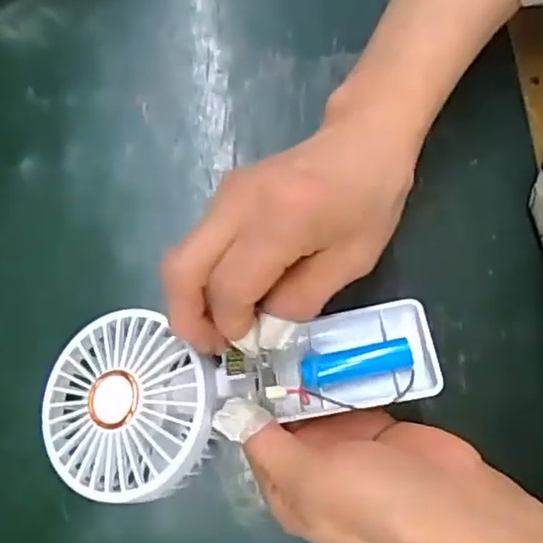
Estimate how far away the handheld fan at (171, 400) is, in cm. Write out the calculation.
Edge pixels: (44, 448), (423, 307)
True span ≈ 18.3 cm
Span in pixels = sqrt((423 - 44)^2 + (448 - 307)^2) = 404 px
Focal length ≈ 620 px
Distance from the camera = focal length * true span / span in pixels = 620 * 18.3 / 404 = 28.1 cm
